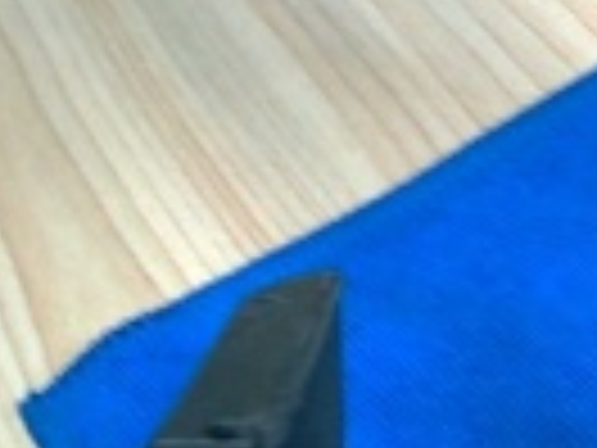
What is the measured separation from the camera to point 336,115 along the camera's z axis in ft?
0.653

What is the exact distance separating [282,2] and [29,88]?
56 mm

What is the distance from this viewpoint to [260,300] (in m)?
0.099

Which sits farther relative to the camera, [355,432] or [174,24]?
[174,24]

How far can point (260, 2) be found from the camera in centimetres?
22.1

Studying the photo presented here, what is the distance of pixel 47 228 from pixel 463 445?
91mm

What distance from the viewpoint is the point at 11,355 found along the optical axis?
0.181m

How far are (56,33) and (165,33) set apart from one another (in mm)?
24

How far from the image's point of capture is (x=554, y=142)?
0.185 m

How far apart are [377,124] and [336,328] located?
104 mm

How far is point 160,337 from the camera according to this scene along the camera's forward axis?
0.575 feet

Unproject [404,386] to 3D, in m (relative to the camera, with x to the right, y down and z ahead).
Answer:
(0.018, 0.027, 0.161)

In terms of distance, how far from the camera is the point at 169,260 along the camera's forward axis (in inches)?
7.34

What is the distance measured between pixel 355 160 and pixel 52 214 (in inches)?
2.30

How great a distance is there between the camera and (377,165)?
7.51 inches

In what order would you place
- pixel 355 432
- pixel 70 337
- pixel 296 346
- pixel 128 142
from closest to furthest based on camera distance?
pixel 296 346 → pixel 355 432 → pixel 70 337 → pixel 128 142

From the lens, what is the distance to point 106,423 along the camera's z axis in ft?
0.546

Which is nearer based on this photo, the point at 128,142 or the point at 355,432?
the point at 355,432

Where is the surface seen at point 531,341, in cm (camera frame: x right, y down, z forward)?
(3.9, 2.0, 16.1)

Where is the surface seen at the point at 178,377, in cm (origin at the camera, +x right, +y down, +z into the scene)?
(-1.9, 2.6, 16.9)

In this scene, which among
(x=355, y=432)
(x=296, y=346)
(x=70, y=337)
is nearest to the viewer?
(x=296, y=346)

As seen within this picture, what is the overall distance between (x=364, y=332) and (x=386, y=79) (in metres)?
0.059
